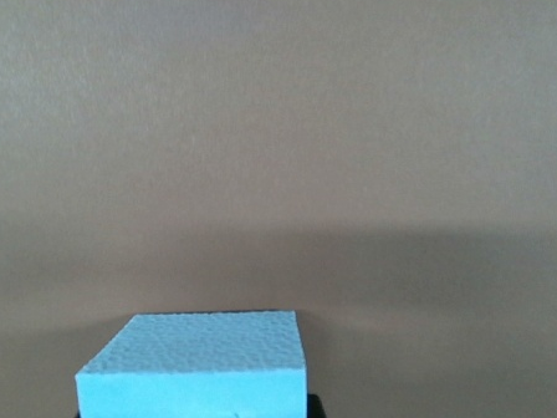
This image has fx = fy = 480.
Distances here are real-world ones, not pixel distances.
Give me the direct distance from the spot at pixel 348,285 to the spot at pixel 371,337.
Roughly 2 cm
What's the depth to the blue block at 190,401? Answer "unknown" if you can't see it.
Roughly 12 cm
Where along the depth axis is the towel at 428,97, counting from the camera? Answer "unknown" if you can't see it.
unknown
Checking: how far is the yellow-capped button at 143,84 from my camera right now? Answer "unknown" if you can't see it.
unknown
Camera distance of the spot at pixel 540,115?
Roughly 18 cm
